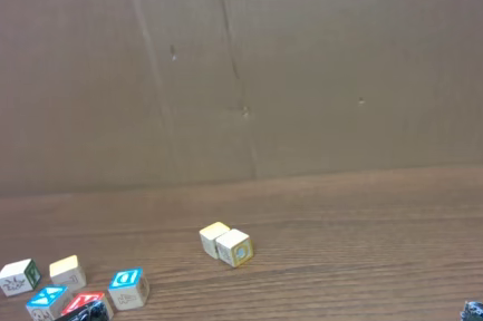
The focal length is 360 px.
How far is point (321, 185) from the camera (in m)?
0.598
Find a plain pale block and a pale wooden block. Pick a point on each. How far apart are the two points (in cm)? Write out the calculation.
Plain pale block: at (19, 275), depth: about 43.4 cm
Pale wooden block: at (234, 246), depth: about 42.2 cm
Difference in the image plane: about 26.5 cm
Depth difference = 43.4 - 42.2 = 1.2 cm
Distance = sqrt(difference in the image plane^2 + depth difference^2) = sqrt(26.5^2 + 1.2^2) = 26.5 cm
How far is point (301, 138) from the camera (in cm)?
61.9
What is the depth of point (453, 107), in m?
0.560
